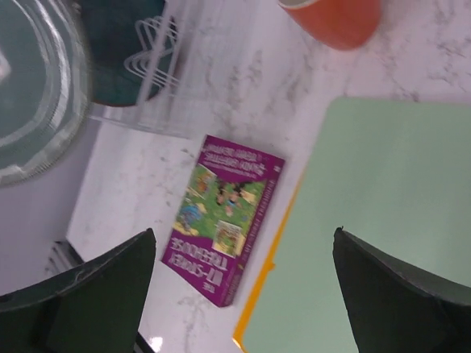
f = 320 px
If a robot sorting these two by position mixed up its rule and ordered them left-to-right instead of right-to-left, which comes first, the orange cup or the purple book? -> the purple book
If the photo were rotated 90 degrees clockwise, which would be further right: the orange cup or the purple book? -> the orange cup
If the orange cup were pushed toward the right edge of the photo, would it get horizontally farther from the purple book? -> yes
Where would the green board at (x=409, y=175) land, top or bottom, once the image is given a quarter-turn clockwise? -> bottom
